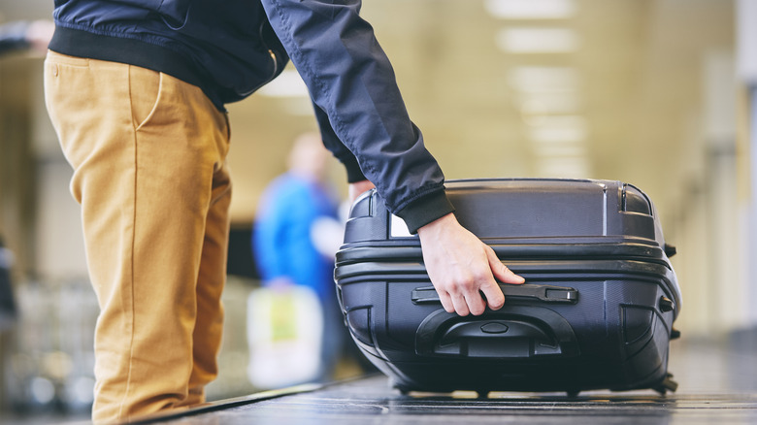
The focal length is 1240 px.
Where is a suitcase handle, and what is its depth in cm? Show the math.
Position in the image: (510, 293)
Opposite edges: (411, 295), (576, 293)
Apparent size = √((576 − 411)² + (295 − 293)²) = 165 px
Real size ≈ 21.2 cm
Distance = focal length × real size / apparent size = 1240 × 21.2 / 165 = 159.3 cm
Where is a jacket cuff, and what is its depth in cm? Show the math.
Position in the image: (425, 210)
Opposite edges: (403, 219), (448, 199)
Apparent size = √((448 − 403)² + (219 − 199)²) = 49 px
Real size ≈ 6.3 cm
Distance = focal length × real size / apparent size = 1240 × 6.3 / 49 = 159.4 cm
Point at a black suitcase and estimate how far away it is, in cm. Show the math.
Position in the image: (539, 319)
Opposite edges: (338, 296), (678, 290)
Apparent size = √((678 − 338)² + (296 − 290)²) = 340 px
Real size ≈ 44.7 cm
Distance = focal length × real size / apparent size = 1240 × 44.7 / 340 = 163.0 cm
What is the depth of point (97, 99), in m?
1.616
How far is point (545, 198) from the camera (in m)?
1.622
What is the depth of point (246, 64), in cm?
174.7
